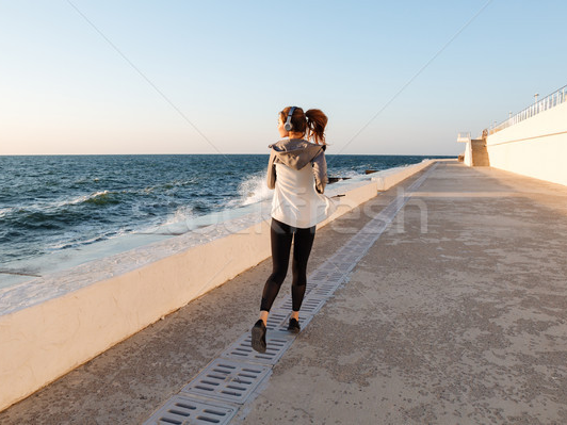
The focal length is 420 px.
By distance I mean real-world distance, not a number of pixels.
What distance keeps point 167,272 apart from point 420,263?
3.62 meters

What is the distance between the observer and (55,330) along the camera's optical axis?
272 centimetres

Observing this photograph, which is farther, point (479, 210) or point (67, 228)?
point (67, 228)

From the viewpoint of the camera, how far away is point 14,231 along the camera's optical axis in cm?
1811

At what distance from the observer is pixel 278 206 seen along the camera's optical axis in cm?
341

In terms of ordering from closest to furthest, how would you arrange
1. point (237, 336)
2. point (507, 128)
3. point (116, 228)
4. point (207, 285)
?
1. point (237, 336)
2. point (207, 285)
3. point (116, 228)
4. point (507, 128)

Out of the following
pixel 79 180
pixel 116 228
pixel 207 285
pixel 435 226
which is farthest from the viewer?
pixel 79 180

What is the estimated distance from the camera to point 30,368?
2.56 meters

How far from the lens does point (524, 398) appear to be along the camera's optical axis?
255 cm

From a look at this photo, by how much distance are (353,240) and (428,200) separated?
7.30 meters

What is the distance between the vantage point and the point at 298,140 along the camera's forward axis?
3400 millimetres

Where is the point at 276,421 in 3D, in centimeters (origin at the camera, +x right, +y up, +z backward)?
(-4, -116, -233)

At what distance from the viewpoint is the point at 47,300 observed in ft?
8.68

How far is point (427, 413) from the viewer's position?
2403 mm

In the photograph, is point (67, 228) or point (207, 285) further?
point (67, 228)

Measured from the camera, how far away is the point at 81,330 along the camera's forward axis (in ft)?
9.59

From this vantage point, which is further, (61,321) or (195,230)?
(195,230)

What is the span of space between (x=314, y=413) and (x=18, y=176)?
65873 millimetres

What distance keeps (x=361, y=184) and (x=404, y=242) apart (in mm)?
6514

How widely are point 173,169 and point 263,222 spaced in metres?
74.6

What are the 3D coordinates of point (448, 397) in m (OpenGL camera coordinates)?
(1.00, -1.13, -2.56)

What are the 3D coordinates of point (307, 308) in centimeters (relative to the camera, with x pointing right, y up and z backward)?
(24, -95, -416)

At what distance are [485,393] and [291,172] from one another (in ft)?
6.72
